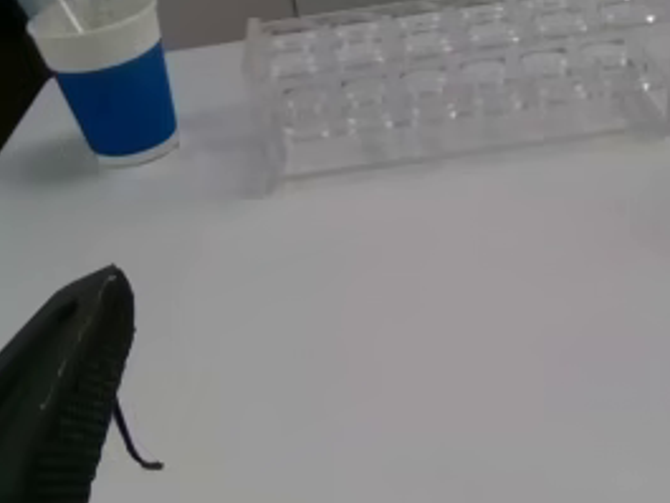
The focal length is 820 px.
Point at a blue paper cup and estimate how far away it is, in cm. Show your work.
Location: (104, 61)
Edges: (87, 1), (141, 162)
Apparent span = √((141 - 87)² + (162 - 1)²) = 170 px
Real span ≈ 10.0 cm
Depth = focal length · real span / apparent span = 820 · 10.0 / 170 = 48.2 cm
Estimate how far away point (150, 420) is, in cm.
35.1
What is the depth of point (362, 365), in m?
0.359
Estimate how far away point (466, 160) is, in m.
0.473
